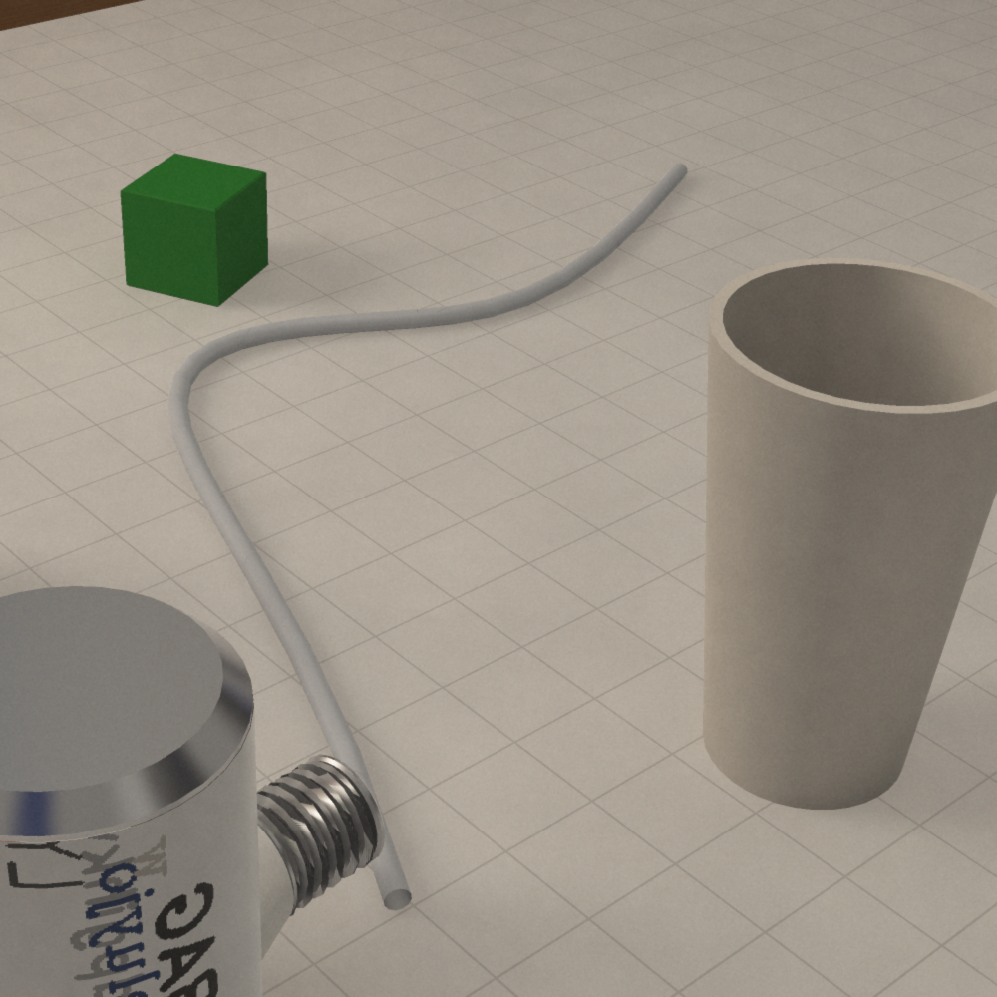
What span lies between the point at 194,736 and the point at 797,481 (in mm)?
176

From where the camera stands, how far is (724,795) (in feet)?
1.483

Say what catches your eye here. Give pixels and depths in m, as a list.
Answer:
- cube [194, 228]: 0.634 m

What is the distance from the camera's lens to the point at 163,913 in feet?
0.849

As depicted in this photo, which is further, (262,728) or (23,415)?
(23,415)

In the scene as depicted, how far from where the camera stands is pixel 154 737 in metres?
0.255

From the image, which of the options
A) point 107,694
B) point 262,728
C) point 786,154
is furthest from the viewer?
point 786,154

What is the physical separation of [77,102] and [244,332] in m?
0.225

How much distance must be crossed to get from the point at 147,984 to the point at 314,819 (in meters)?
0.127

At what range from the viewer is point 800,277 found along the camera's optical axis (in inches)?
17.10

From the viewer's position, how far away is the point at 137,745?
253 millimetres

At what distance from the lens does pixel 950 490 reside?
1.295 ft

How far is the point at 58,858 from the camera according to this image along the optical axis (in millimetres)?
246

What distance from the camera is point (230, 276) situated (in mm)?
649

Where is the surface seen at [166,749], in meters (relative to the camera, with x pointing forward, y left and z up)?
(0.253, 0.044, -0.033)

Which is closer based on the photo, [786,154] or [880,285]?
[880,285]

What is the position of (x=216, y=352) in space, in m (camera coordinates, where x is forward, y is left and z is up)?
(0.612, 0.089, 0.046)

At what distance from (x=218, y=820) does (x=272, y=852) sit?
0.122m
